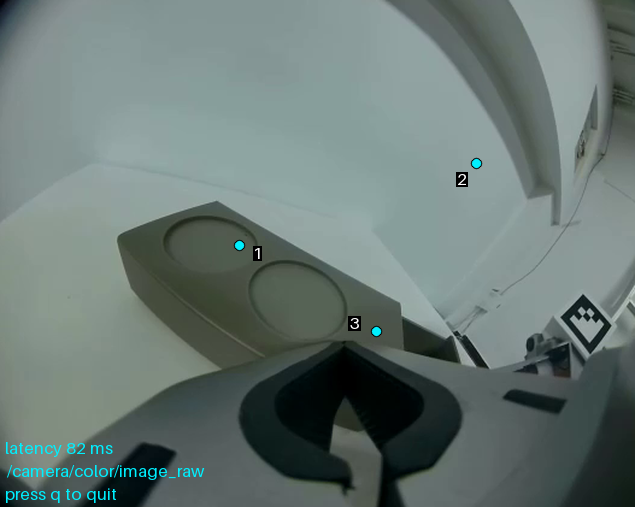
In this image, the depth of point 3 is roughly 14 cm.
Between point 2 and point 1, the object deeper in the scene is point 2.
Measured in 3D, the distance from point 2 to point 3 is 74 cm.
